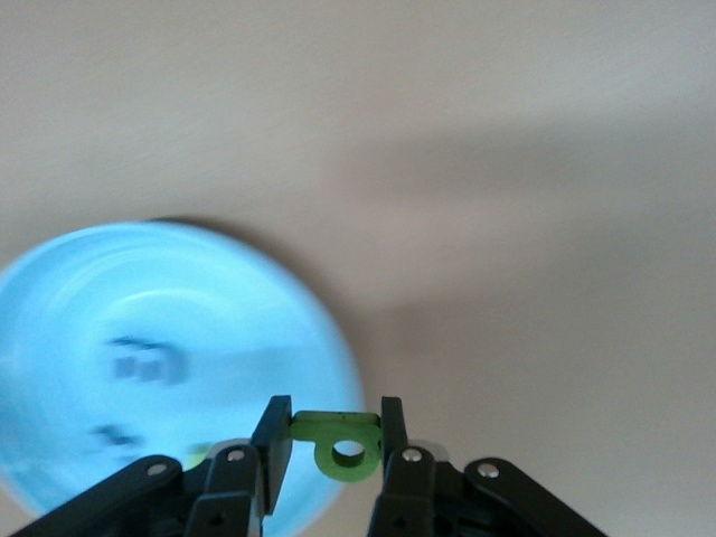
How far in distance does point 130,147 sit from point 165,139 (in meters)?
0.018

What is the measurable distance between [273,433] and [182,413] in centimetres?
13.9

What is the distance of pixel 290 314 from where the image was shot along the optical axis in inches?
8.96

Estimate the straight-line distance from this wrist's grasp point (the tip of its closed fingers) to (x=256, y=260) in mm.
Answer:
85

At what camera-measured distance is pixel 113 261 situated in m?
0.219

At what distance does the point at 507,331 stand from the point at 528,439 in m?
0.070

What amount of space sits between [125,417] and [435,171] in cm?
22.0

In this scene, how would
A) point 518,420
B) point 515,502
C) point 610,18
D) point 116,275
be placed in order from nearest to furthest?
point 515,502 < point 610,18 < point 116,275 < point 518,420

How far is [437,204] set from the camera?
0.716 ft

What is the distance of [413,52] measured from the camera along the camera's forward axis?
200 mm

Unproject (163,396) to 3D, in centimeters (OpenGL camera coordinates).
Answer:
(-11.1, -7.0, -24.3)

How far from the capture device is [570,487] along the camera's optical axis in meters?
0.262

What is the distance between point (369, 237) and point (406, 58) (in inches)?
3.40

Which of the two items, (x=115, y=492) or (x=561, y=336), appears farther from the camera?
(x=561, y=336)

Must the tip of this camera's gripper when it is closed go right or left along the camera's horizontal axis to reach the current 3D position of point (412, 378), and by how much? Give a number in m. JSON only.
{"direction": "right", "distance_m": 0.039}

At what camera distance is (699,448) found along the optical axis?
0.255 metres

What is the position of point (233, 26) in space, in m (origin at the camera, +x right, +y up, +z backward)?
(-0.059, 0.114, -0.198)

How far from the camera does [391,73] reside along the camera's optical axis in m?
0.203

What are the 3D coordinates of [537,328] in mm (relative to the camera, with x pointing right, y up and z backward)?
(96, -30, -235)

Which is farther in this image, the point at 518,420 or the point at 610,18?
the point at 518,420

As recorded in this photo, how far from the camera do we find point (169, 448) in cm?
25.2

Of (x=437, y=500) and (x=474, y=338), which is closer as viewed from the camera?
(x=437, y=500)

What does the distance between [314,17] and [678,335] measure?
25.0 cm

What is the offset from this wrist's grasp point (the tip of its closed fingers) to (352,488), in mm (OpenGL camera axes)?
(5, -69, -98)

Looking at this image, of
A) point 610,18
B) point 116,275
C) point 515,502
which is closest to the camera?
point 515,502

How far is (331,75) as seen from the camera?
203mm

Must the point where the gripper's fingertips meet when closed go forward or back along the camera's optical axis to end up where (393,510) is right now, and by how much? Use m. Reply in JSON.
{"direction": "back", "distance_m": 0.075}
